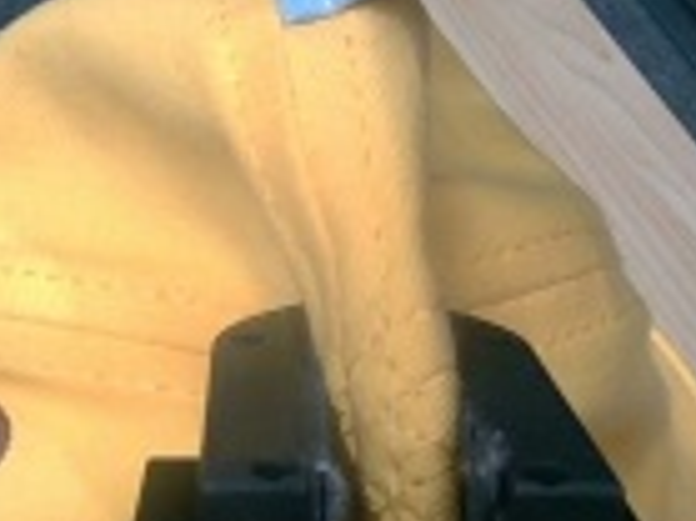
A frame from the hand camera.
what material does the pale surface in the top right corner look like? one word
wood

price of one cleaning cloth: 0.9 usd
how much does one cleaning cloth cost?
0.9 usd

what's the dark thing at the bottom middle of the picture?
it's the black gripper, with a jaw on either side of a fold of fabric.

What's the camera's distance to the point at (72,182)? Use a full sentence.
Seen from the camera, the point at (72,182) lies at a depth of 12.9 cm.

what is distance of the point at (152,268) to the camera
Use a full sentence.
Measured from the camera, the point at (152,268) is 12.5 cm away.

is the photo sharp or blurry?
it's pretty blurry and low-res, so fine details are hard to make out.

